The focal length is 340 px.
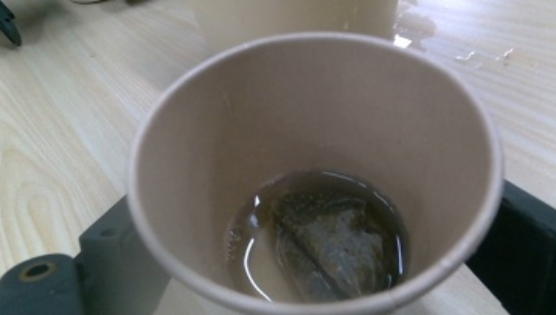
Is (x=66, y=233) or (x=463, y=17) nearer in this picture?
(x=66, y=233)

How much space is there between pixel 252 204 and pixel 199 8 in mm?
145

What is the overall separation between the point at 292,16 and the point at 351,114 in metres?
0.106

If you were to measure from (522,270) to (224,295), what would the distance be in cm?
6.3

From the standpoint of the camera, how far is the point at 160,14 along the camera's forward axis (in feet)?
0.980

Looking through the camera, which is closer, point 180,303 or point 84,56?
point 180,303

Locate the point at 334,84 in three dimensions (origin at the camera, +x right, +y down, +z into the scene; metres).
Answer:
(0.017, -0.021, 0.099)

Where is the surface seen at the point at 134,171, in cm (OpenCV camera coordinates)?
(-2.6, 0.3, 6.1)

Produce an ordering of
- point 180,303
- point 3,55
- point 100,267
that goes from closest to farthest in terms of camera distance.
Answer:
point 100,267, point 180,303, point 3,55

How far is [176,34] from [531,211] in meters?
0.267

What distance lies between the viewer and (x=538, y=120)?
6.50 inches

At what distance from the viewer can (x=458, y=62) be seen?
0.201 meters

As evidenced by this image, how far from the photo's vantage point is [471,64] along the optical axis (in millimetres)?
198

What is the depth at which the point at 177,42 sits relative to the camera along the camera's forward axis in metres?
0.263

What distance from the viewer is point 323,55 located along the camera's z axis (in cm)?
9.3

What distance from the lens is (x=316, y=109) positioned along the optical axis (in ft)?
0.337

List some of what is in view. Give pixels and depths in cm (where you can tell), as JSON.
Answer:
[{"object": "little liquid", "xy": [269, 270]}, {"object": "tea bag", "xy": [330, 252]}, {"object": "cup", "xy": [316, 188], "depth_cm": 10.6}]

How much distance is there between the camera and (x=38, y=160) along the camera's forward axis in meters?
0.199
